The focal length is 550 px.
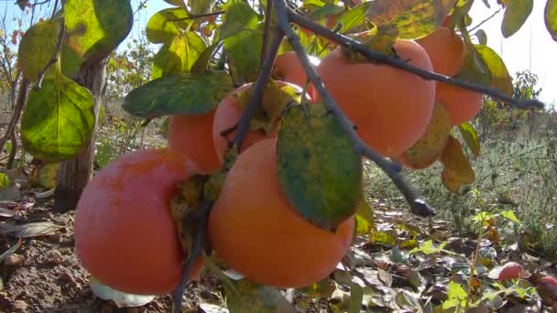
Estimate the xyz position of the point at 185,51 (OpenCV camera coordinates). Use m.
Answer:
(-0.11, -0.13, 0.66)

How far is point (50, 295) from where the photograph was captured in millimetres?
1270

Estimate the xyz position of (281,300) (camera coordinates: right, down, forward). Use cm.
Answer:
(0, 12, 45)

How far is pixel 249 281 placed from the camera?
1.43 feet

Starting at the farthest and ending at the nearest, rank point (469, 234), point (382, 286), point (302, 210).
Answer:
point (469, 234) > point (382, 286) > point (302, 210)

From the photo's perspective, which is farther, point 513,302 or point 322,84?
point 513,302

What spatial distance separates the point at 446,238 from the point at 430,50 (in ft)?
7.42

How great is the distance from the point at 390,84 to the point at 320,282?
376 millimetres

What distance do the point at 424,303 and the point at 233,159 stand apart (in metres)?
1.59

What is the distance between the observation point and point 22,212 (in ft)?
5.41

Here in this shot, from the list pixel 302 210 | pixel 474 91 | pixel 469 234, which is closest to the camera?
pixel 302 210

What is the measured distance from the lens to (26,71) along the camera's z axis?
0.52 metres

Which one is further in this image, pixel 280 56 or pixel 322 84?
pixel 280 56

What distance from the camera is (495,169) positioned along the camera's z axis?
337 centimetres

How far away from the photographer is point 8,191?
1690mm

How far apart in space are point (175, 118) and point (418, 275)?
5.37 ft

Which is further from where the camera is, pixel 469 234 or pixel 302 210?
pixel 469 234

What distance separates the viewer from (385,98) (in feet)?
1.35

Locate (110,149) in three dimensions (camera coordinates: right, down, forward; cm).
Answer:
(-92, -4, 299)

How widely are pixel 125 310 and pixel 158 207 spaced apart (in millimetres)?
1008

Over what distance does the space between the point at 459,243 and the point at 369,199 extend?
0.94 meters

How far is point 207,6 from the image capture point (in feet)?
2.37

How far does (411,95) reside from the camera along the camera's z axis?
42 cm
